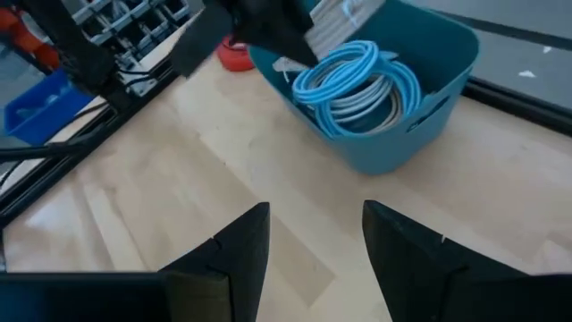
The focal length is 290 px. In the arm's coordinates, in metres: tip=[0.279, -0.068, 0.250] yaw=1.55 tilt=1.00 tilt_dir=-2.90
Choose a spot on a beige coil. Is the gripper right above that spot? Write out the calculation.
Beige coil: pixel (338, 21)
Going straight down, the gripper lands at: (386, 304)
Offset right in the image ≈ 0.017 m (measured parallel to the ground, though from here the point appears left of the landing spot)
Offset up in the image ≈ 0.185 m
Image right, in the arm's axes = (cos(yaw), sin(yaw)) = (cos(1.55), sin(1.55)) = (0.021, 1.000)
Image up, in the arm's axes = (-sin(yaw), cos(yaw)) = (-1.000, 0.021)
Move = offset right · image right + offset up · image up = 0.017 · (0.021, 1.000) + 0.185 · (-1.000, 0.021) = (-0.185, 0.021) m
Target = tip + move = (0.279, -0.068) + (-0.185, 0.021) = (0.094, -0.047) m
Distance to move = √((-0.185)² + 0.021²) = 0.186 m
Lined up (within 0.02 m)? 0.186 ≥ 0.02, so no
